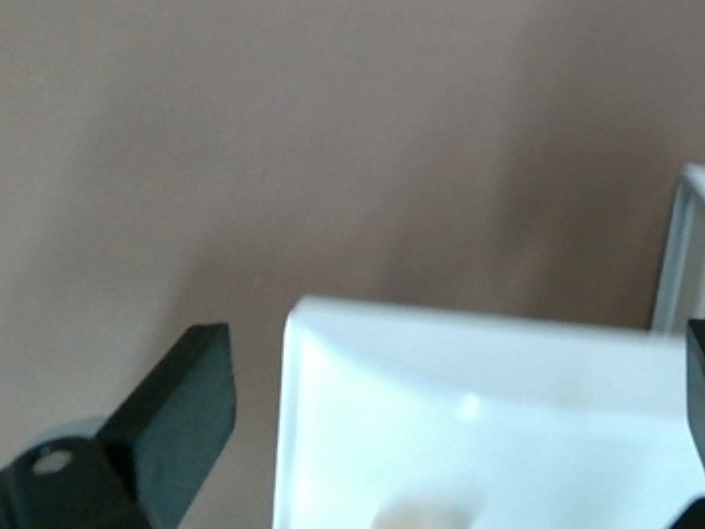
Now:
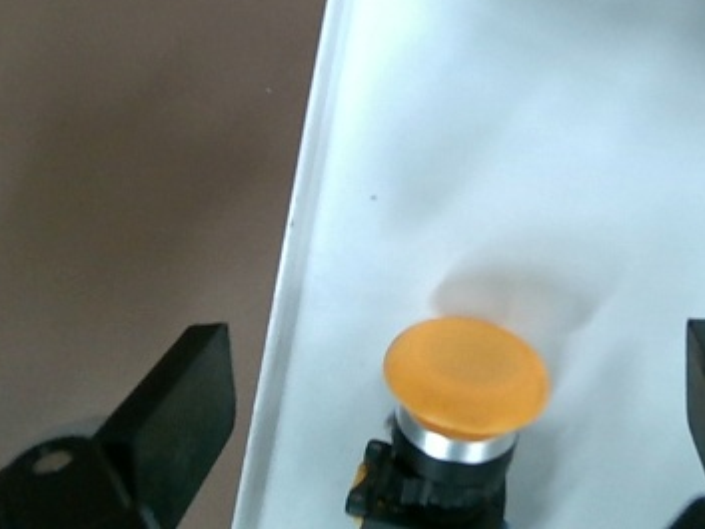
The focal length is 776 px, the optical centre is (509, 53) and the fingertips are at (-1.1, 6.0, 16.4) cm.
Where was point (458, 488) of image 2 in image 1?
out of view
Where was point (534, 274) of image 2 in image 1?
[432, 506]
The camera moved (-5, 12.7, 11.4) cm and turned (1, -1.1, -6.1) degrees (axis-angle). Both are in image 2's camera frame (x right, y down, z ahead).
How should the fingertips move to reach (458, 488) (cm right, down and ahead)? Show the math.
Match in image 1: out of view, so can't triangulate
Estimated depth ≈ 17.1 cm
Right of the camera = (x − centre x) × depth / focal length = (458 − 509) × 17.1 / 776 = -1.1 cm
Down from the camera = (y − centre y) × depth / focal length = (488 − 53) × 17.1 / 776 = 9.6 cm
Offset = (right, down, depth) − fingertips = (-1.1, 9.6, 17.1) − (-1.1, 6.0, 16.4) = (0.0, 3.6, 0.7) cm
Between the fingers? no
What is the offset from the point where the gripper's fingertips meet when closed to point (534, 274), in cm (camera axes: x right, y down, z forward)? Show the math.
Match in image 1: (432, 506)
Lens distortion: small
Without the rotation = (432, 506) rotated by (-1, 1.1, 6.1) degrees = (398, 513)
Parallax in y = 513 − 274 = 239 px
Pixels from centre = 513 − 53 = 460 px
Depth = (focal length × move down − pixels from centre × move ahead) / parallax = (776 × 12.7 − 460 × 11.4) / 239 = (9855.2 − 5244) / 239 = 4611.2 / 239 = 19.3 cm
Right of the camera = (x − centre x) × depth / focal length = (534 − 509) × 19.3 / 776 = 0.6 cm
Down from the camera = (y − centre y) × depth / focal length = (274 − 53) × 19.3 / 776 = 5.5 cm
Offset = (right, down, depth) − fingertips = (0.6, 5.5, 19.3) − (-1.1, 6.0, 16.4) = (1.7, -0.5, 2.9) cm
Between the fingers? no
